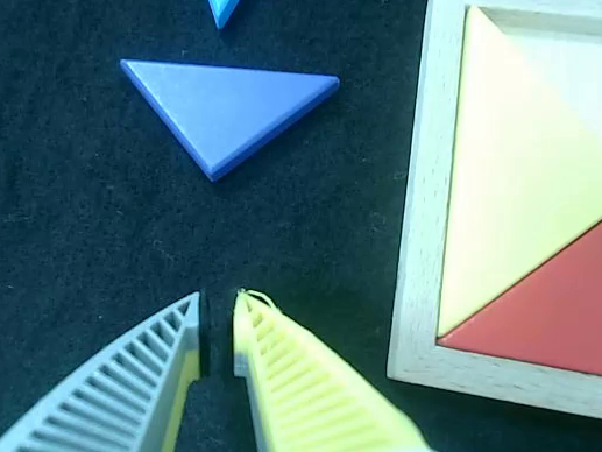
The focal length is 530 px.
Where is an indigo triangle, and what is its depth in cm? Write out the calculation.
Pixel: (226, 110)
Edge pixels: (221, 177), (230, 68)
Span in the image = sqrt((230 - 221)^2 + (177 - 68)^2) = 109 px
Real span ≈ 3.2 cm
Depth = focal length * real span / span in the image = 530 * 3.2 / 109 = 15.6 cm
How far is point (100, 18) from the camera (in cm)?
17.2
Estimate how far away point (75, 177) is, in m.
0.16
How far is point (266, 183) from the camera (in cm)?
15.5
